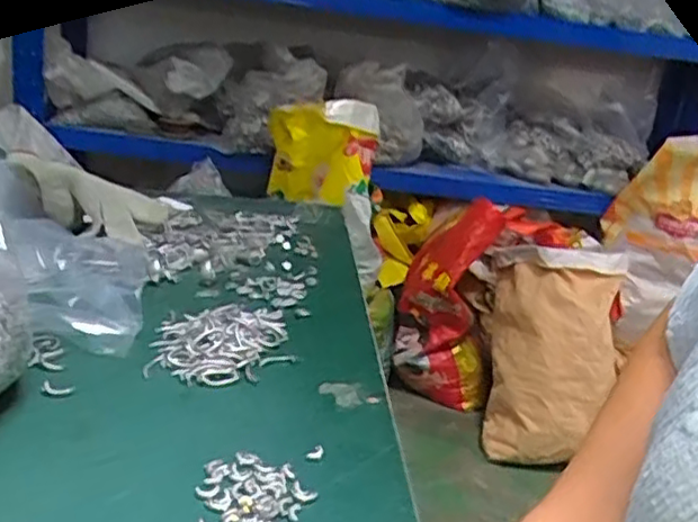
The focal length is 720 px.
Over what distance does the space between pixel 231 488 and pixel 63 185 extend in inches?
17.40

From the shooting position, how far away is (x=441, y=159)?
2.06m

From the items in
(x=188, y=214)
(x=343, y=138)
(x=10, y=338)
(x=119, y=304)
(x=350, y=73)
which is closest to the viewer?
(x=10, y=338)

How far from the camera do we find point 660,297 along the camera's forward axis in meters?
1.98

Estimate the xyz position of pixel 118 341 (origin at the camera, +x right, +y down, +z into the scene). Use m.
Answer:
(-0.185, 0.065, 0.577)

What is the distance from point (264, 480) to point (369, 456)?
0.08 m

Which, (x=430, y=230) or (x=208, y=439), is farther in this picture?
(x=430, y=230)

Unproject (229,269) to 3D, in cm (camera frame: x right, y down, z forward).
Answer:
(-12.0, 0.8, 72.2)

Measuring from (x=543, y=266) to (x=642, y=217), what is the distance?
0.50 m

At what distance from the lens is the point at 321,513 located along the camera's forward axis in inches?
16.42

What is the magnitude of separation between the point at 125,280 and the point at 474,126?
1.60m

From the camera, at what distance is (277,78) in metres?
1.77

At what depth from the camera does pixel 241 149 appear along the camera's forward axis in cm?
187.9

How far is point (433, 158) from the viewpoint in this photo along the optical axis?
6.722 ft

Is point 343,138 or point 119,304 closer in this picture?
point 119,304

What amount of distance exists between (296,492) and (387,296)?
1.58m

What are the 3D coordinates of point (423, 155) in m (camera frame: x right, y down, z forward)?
(0.211, -0.297, 2.030)

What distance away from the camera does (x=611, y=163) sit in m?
2.10

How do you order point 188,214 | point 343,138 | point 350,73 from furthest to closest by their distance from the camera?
point 350,73 → point 343,138 → point 188,214

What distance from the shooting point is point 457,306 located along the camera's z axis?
178.2 cm

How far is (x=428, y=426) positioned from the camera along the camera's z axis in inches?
72.95

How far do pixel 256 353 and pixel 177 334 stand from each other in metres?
0.07

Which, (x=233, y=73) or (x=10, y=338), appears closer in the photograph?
(x=10, y=338)
